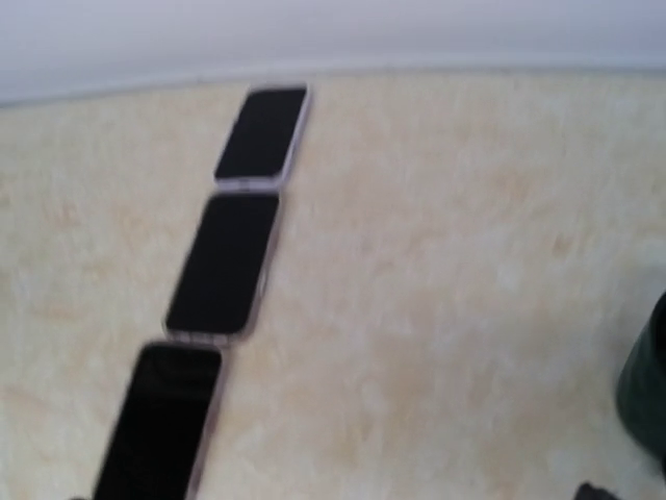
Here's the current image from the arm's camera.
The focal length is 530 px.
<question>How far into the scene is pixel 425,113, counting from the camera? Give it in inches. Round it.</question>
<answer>Roughly 21 in.</answer>
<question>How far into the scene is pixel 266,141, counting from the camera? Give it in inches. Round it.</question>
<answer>Roughly 20 in.</answer>
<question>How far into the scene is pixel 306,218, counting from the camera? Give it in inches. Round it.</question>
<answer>Roughly 18 in.</answer>
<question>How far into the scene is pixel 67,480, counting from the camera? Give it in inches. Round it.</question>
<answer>Roughly 14 in.</answer>
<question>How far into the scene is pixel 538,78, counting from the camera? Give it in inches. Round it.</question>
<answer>Roughly 21 in.</answer>
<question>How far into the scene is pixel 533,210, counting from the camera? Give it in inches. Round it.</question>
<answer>Roughly 17 in.</answer>
